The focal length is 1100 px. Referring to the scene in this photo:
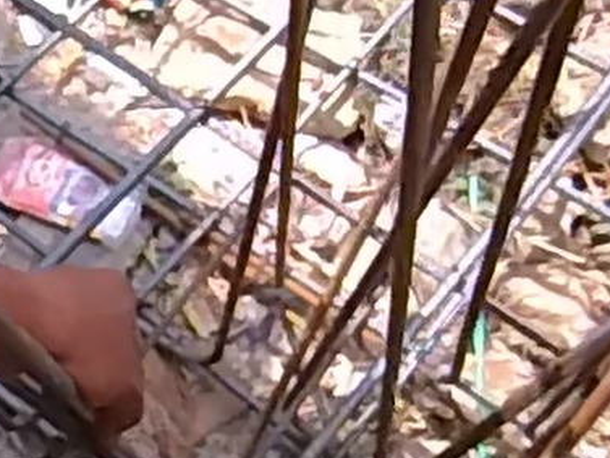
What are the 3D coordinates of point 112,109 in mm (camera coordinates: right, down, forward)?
(-162, -100, 915)

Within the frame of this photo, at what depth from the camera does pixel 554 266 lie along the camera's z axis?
2.973ft

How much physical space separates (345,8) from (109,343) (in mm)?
510

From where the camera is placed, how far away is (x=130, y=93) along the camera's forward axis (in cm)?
92.0

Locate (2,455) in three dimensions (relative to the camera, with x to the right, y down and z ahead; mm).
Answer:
(-218, 162, 796)

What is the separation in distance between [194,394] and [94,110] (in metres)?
0.255

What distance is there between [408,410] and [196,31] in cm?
35.5

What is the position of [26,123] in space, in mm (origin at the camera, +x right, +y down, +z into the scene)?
(-229, -86, 891)

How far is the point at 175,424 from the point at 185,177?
0.198 meters

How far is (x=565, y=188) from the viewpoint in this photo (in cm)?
88.6

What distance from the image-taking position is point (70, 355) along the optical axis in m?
0.509

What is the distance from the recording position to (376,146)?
0.907m

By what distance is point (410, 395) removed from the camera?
0.831m

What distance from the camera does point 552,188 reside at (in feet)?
2.910

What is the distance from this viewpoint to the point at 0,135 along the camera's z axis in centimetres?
88.8

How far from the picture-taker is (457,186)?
922 millimetres
